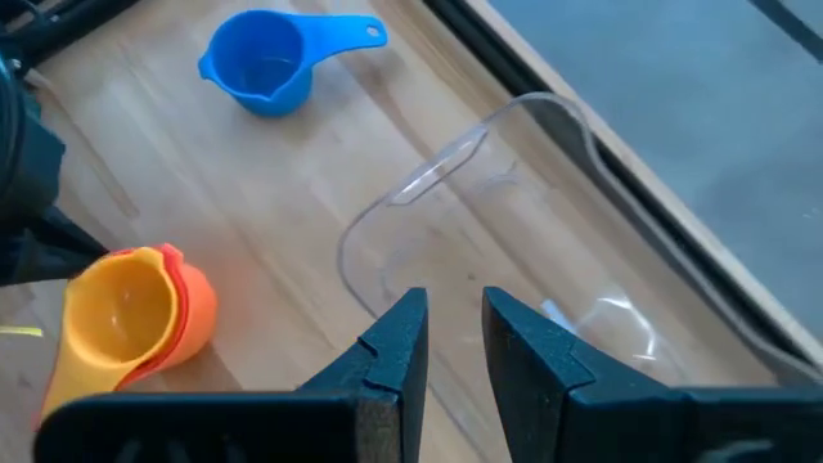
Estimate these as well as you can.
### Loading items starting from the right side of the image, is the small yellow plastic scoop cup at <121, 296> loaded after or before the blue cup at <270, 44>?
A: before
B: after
B: after

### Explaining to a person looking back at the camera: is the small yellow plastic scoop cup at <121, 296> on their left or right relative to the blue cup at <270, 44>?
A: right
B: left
A: right

